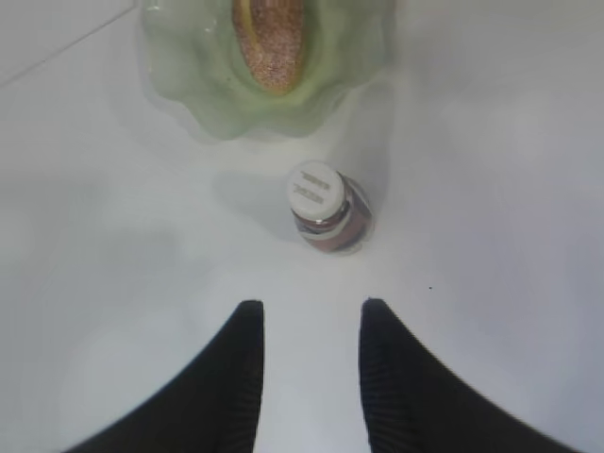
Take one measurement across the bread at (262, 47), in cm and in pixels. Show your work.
Real size ~ 5.4 cm
Endpoints: (240, 47), (303, 47)
Apparent size = 303 - 240 = 63 px
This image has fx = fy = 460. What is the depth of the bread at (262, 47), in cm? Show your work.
Distance = focal length * real size / apparent size = 460 * 5.4 / 63 = 39.4 cm
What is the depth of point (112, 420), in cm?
42.4
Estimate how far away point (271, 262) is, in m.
0.42
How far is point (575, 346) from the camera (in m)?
0.37
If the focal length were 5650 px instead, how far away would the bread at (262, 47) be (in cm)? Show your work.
Distance = focal length * real size / apparent size = 5650 * 5.4 / 63 = 484.3 cm
